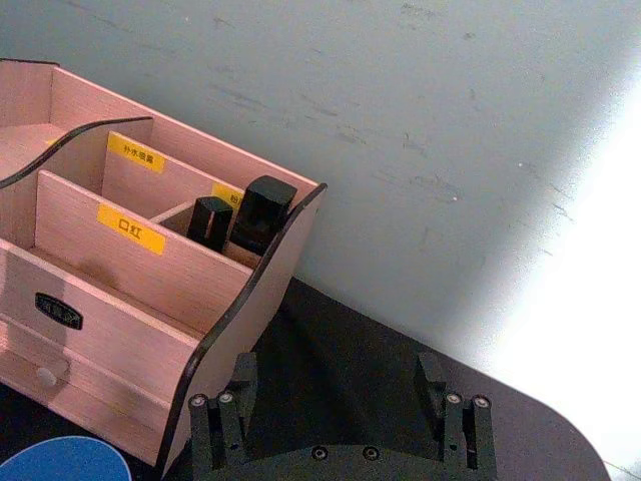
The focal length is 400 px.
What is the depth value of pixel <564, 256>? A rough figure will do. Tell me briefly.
Somewhere near 15 inches.
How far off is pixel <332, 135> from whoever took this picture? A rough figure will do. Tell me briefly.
Looks like 15 inches.
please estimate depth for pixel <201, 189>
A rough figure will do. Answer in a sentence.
It's 12 inches away.
